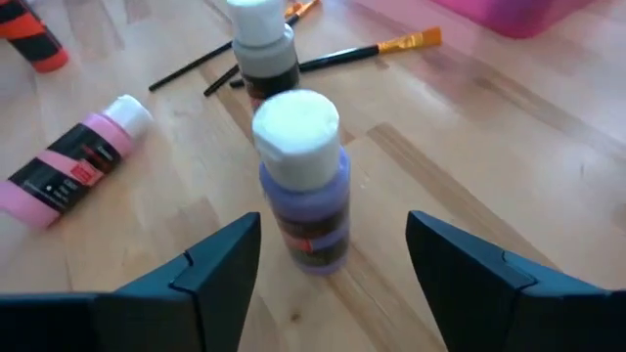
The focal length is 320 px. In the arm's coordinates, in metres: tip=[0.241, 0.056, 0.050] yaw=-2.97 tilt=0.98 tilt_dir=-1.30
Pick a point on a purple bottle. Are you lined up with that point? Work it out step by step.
Purple bottle: at (305, 159)
Where the gripper would land if it went straight down: (352, 283)
Offset right in the image ≈ -0.008 m
Offset up in the image ≈ 0.008 m
Image right, in the arm's axes = (cos(yaw), sin(yaw)) = (cos(-2.97), sin(-2.97)) = (-0.985, -0.171)
Image up, in the arm's axes = (-sin(yaw), cos(yaw)) = (0.171, -0.985)
Move = offset right × image right + offset up × image up = -0.008 × (-0.985, -0.171) + 0.008 × (0.171, -0.985) = (0.009, -0.007) m
New position = tip + move = (0.241, 0.056) + (0.009, -0.007) = (0.250, 0.049) m
Distance to move = √(0.009² + (-0.007)²) = 0.011 m
Lined up (within 0.02 m)? 0.011 < 0.02, so yes
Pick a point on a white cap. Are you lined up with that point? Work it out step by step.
White cap: at (296, 117)
Where the gripper would land if it went straight down: (352, 283)
Offset right in the image ≈ -0.010 m
Offset up in the image ≈ 0.020 m
Image right, in the arm's axes = (cos(yaw), sin(yaw)) = (cos(-2.97), sin(-2.97)) = (-0.985, -0.171)
Image up, in the arm's axes = (-sin(yaw), cos(yaw)) = (0.171, -0.985)
Move = offset right × image right + offset up × image up = -0.010 × (-0.985, -0.171) + 0.020 × (0.171, -0.985) = (0.013, -0.018) m
New position = tip + move = (0.241, 0.056) + (0.013, -0.018) = (0.254, 0.038) m
Distance to move = √(0.013² + (-0.018)²) = 0.022 m
Lined up (within 0.02 m)? 0.022 ≥ 0.02, so no
